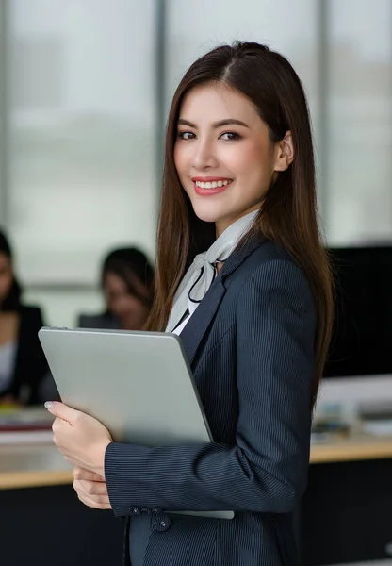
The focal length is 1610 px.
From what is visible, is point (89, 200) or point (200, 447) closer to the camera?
point (200, 447)

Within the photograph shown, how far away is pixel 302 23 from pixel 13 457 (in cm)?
670

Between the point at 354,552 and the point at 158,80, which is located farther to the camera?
the point at 158,80

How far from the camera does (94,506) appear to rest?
283cm

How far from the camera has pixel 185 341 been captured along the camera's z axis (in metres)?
2.70

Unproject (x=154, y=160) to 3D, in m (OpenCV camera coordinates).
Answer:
(-0.28, -0.82, 10.80)

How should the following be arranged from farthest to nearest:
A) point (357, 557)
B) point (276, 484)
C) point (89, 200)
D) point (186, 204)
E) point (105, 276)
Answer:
point (89, 200) > point (105, 276) > point (357, 557) > point (186, 204) > point (276, 484)

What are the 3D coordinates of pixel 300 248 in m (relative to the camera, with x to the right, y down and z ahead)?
(0.18, -0.06, 2.70)

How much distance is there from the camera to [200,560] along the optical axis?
2598 mm

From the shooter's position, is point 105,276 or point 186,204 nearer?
point 186,204

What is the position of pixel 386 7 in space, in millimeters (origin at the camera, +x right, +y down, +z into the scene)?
(1340, -1936, 11273)

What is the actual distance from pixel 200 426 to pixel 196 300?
0.37m

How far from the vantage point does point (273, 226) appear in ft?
8.94

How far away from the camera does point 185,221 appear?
10.2 feet

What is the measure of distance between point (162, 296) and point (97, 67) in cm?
734

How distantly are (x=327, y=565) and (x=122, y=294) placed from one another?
235cm

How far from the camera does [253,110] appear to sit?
2.70 meters

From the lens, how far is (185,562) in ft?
8.52

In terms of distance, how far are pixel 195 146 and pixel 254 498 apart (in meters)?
0.65

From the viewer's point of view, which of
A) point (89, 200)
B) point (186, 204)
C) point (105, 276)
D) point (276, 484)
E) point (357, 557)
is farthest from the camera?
point (89, 200)

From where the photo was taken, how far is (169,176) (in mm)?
2995

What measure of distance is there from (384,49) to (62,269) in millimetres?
2759

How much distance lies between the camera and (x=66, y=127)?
34.7 ft
